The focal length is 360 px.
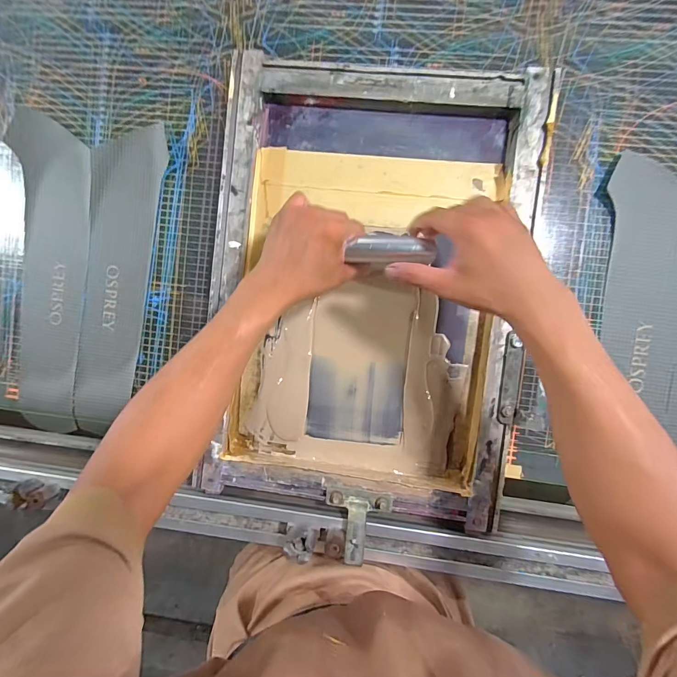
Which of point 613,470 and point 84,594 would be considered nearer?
point 84,594

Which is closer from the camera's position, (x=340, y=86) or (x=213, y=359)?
(x=213, y=359)

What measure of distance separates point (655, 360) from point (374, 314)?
1.189 ft

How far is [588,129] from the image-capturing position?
450 mm

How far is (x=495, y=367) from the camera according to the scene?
1.474ft

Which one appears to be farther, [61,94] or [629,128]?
[61,94]

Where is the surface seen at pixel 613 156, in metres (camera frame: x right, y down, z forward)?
(0.338, -0.224, 0.445)

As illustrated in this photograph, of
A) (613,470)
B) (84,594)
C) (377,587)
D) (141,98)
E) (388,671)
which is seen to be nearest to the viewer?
(84,594)

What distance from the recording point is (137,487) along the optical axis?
278 mm

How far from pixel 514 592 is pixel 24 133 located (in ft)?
5.94

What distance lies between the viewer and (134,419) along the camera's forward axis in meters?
0.29

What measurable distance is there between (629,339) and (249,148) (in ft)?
1.78

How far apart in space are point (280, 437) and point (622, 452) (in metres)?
0.38

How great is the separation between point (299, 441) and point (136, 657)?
11.16 inches

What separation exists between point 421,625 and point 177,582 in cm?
140.2

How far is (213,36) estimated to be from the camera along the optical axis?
48.7cm

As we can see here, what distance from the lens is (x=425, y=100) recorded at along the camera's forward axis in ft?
1.47

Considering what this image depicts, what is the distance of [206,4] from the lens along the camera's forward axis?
48.7 centimetres

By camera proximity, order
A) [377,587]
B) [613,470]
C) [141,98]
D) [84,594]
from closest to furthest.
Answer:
[84,594] → [613,470] → [377,587] → [141,98]

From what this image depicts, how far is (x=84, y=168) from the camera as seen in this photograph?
0.51 m

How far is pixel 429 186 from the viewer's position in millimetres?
471

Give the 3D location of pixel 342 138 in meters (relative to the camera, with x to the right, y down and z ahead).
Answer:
(0.006, -0.263, 0.478)

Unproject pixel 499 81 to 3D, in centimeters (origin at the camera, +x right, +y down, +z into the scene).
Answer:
(19.4, -30.9, 43.5)
